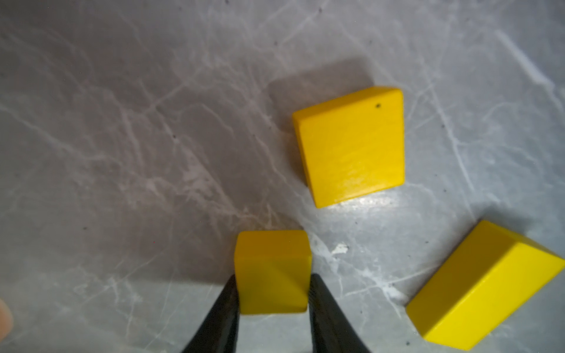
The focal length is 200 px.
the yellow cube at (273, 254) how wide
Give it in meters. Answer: I'd put it at 0.031 m.
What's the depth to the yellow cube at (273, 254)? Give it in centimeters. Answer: The yellow cube at (273, 254) sits about 8.0 cm away.
